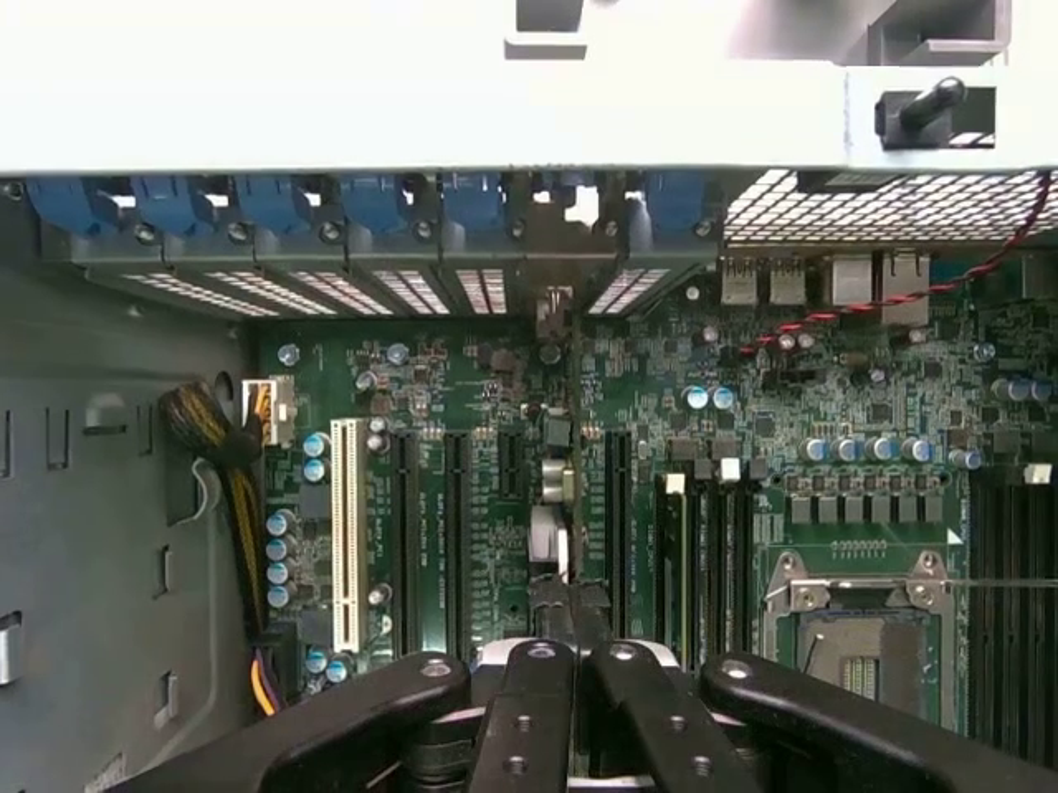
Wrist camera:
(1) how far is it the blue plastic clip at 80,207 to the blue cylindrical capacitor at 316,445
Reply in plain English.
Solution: The direct distance between the blue plastic clip at 80,207 and the blue cylindrical capacitor at 316,445 works out to 5.0 in.
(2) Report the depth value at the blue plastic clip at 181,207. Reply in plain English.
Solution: The photo places the blue plastic clip at 181,207 at a depth of 5.1 in.
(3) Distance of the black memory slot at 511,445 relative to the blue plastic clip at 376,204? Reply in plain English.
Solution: Measured point to point, the blue plastic clip at 376,204 and the black memory slot at 511,445 are 5.0 in apart.
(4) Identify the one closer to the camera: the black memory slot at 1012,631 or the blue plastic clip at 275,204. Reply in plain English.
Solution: Comparing the black memory slot at 1012,631 with the blue plastic clip at 275,204, the nearer to the camera is the blue plastic clip.
